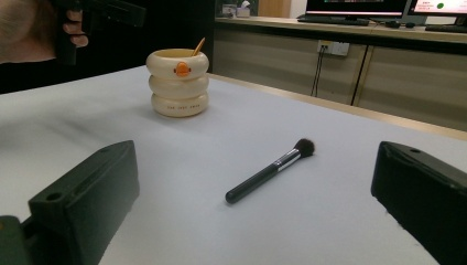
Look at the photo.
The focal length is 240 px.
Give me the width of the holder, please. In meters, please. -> 0.097
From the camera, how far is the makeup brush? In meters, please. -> 0.270
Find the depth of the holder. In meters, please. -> 0.375
